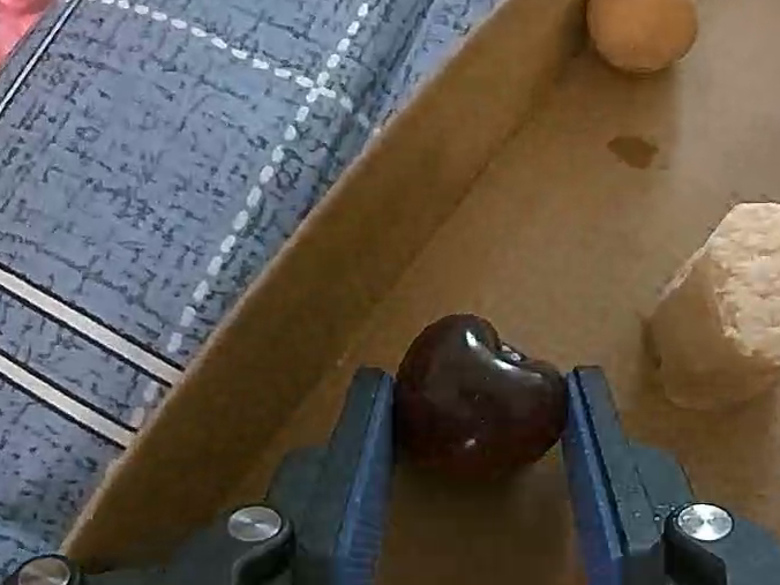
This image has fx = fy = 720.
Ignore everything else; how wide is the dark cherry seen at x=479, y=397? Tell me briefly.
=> The breadth of the dark cherry seen at x=479, y=397 is about 3 centimetres.
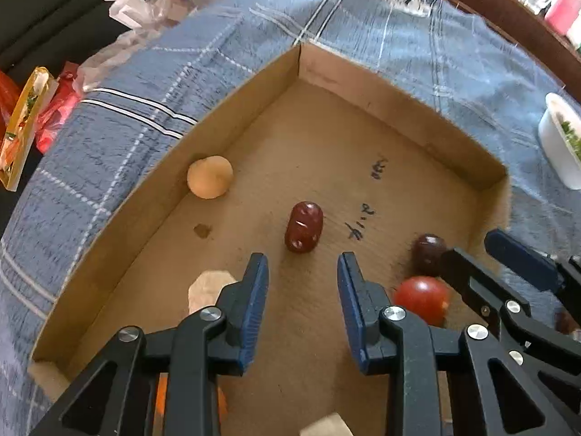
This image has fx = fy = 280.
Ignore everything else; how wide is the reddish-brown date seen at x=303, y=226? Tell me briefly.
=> The breadth of the reddish-brown date seen at x=303, y=226 is about 2 centimetres.
